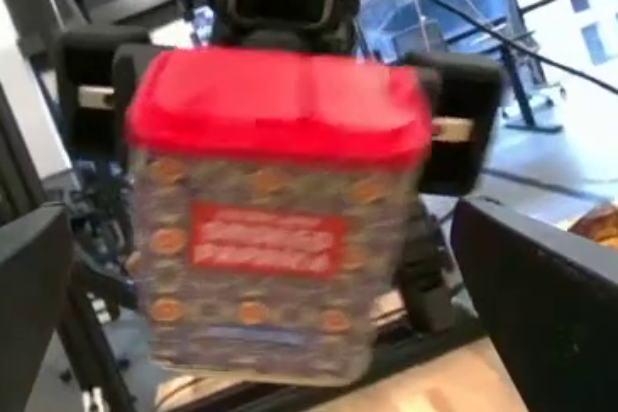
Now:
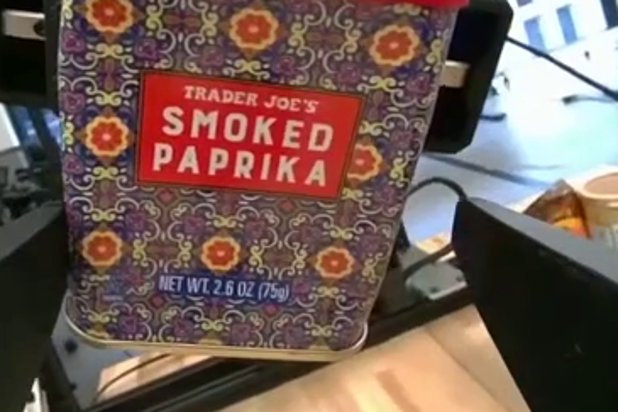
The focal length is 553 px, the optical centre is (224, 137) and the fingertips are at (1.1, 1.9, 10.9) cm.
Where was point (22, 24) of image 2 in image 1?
[95, 97]
